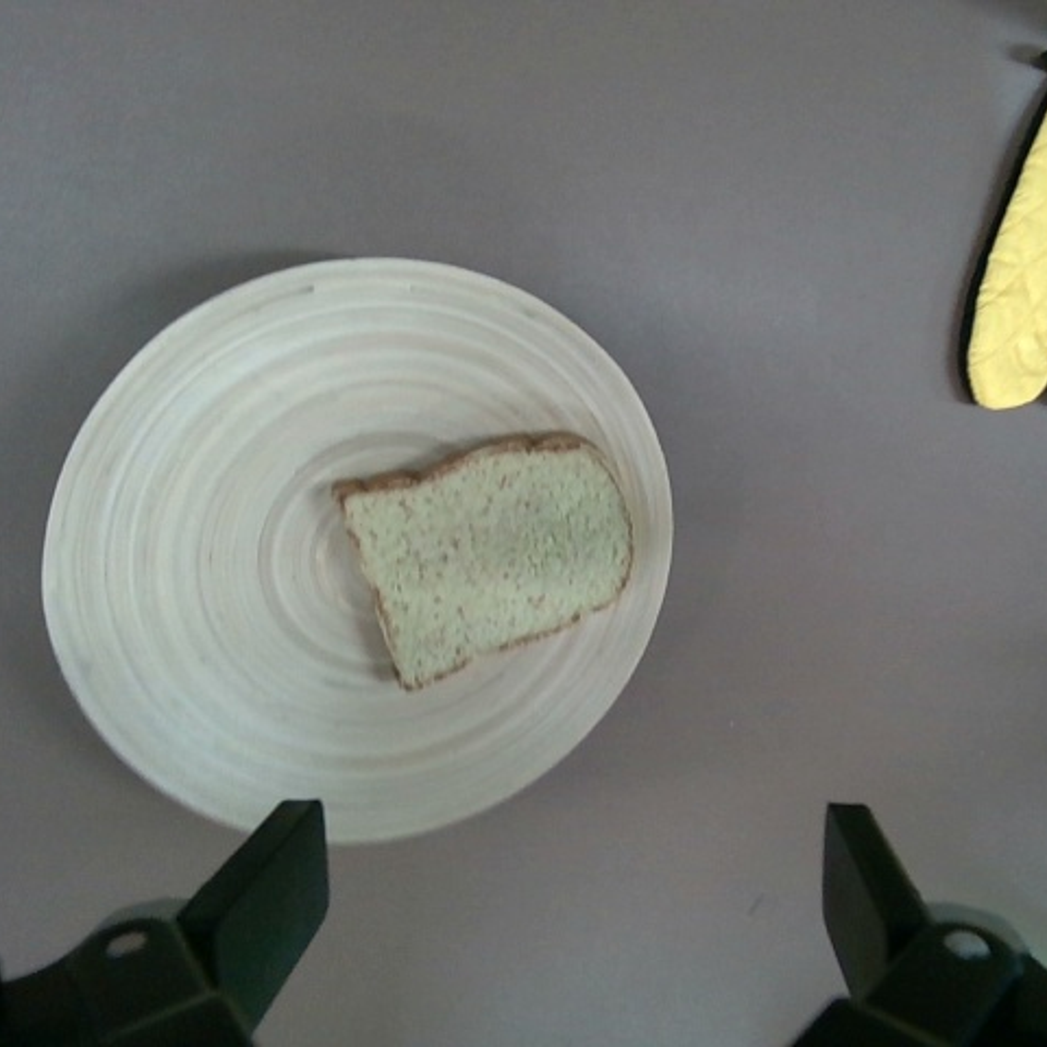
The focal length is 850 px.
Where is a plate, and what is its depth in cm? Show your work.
Position in the image: (188, 548)
Opposite edges: (54, 505), (665, 594)
Size in pixels = √((665 − 54)² + (594 − 505)²) = 617 px
True size ≈ 30.2 cm
Distance from the camera = focal length × true size ÷ size in pixels = 850 × 30.2 ÷ 617 = 41.6 cm
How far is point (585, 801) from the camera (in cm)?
56.4
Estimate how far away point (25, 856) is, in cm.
41.6
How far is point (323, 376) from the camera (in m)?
0.391
